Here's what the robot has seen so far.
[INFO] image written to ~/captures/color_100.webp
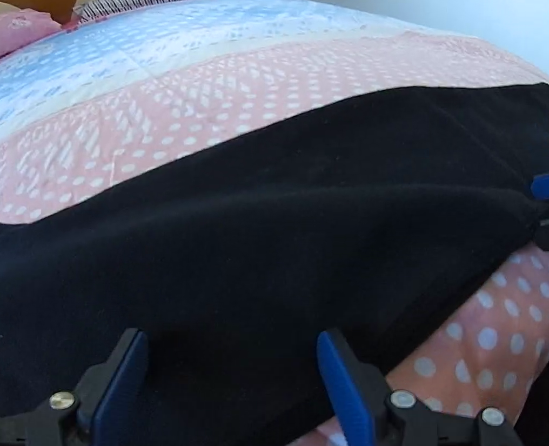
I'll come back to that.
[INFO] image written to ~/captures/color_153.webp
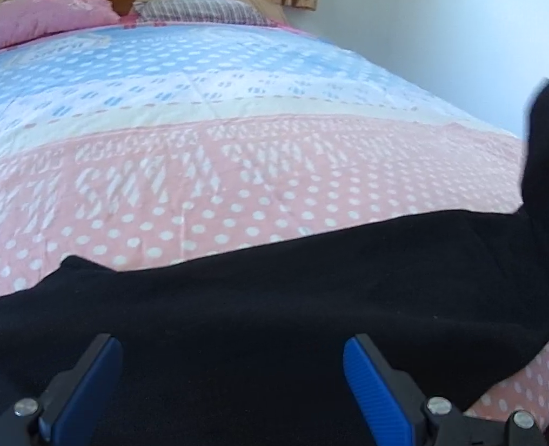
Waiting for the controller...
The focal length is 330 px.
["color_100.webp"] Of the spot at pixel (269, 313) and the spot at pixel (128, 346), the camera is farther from the spot at pixel (269, 313).
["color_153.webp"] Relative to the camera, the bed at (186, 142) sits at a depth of 34.0 cm.
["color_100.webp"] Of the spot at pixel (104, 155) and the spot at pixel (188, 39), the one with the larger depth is the spot at pixel (188, 39).
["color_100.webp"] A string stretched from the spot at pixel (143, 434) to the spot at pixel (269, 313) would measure 6.4 cm.
